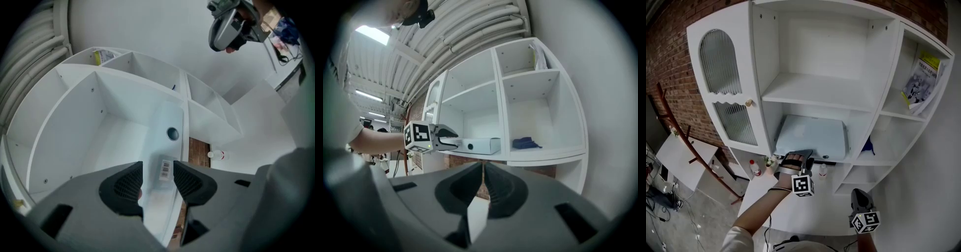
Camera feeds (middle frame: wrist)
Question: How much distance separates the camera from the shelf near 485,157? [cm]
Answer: roughly 26.3 centimeters

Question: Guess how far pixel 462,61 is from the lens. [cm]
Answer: roughly 97.3 centimeters

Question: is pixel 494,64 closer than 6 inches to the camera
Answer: no

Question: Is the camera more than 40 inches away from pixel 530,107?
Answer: no

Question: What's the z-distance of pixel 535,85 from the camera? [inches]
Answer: roughly 11.3 inches

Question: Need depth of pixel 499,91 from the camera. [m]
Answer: roughly 0.279 meters

